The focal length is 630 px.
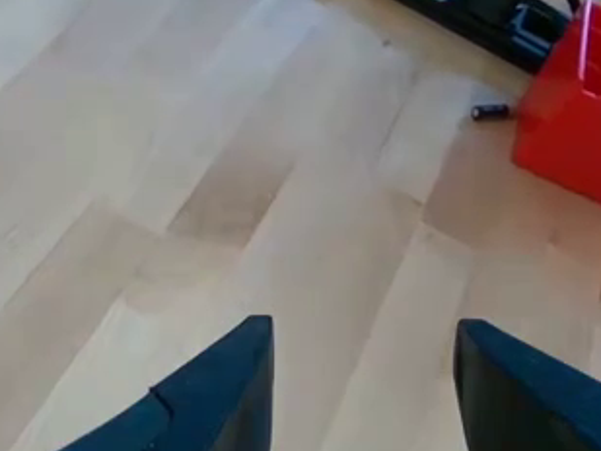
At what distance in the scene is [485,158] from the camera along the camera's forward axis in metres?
0.486

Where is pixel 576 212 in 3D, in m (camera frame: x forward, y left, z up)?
(0.482, -0.210, 0.009)

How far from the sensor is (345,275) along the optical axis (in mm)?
401

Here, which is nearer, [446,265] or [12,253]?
[12,253]

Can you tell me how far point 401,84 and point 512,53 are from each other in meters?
0.119

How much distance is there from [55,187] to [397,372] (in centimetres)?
23.4

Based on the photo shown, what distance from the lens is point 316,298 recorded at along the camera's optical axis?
38.7 centimetres

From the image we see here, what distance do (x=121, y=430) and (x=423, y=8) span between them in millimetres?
541

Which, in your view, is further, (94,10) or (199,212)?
(94,10)

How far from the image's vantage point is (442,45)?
1.771 ft

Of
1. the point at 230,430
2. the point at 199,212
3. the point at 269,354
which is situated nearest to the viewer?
the point at 230,430

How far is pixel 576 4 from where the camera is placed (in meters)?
0.596

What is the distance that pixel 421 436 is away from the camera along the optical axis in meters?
0.360

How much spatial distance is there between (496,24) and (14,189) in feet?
1.356

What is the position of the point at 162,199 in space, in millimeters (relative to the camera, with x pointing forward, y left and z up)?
(394, 87, 16)

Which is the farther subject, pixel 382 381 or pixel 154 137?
pixel 154 137

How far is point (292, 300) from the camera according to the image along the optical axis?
382mm

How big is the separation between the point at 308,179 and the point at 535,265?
0.562 ft

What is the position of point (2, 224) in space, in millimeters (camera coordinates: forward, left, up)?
(358, 171, 1)

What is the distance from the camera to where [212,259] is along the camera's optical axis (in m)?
0.382

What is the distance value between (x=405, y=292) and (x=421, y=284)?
0.045ft

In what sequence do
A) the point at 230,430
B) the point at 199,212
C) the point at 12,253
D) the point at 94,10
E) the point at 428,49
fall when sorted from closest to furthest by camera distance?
the point at 230,430 < the point at 12,253 < the point at 199,212 < the point at 94,10 < the point at 428,49

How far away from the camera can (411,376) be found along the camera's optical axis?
1.236ft
